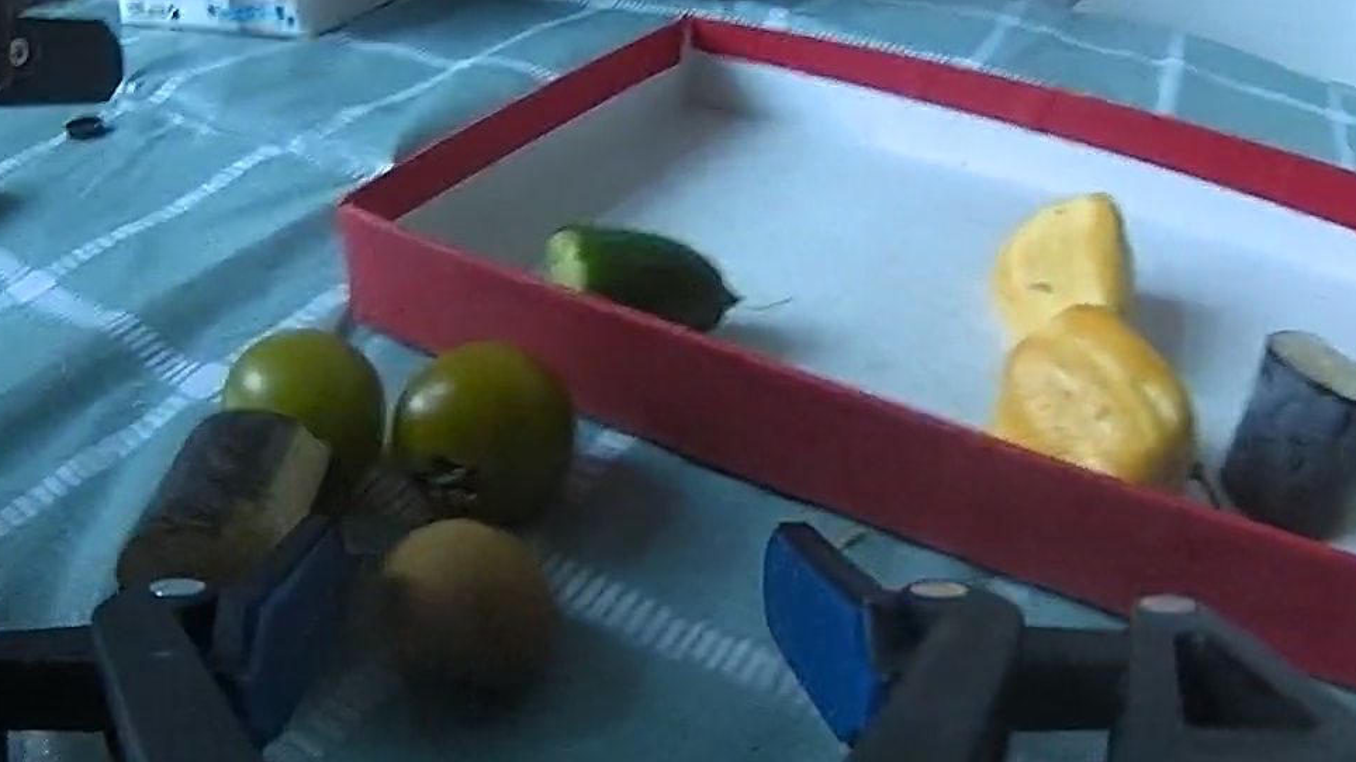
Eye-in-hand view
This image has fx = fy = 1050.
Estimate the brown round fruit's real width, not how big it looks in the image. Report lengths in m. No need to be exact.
Roughly 0.03 metres

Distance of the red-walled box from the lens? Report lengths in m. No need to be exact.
Roughly 0.20 metres

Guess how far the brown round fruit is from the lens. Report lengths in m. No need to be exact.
Roughly 0.16 metres

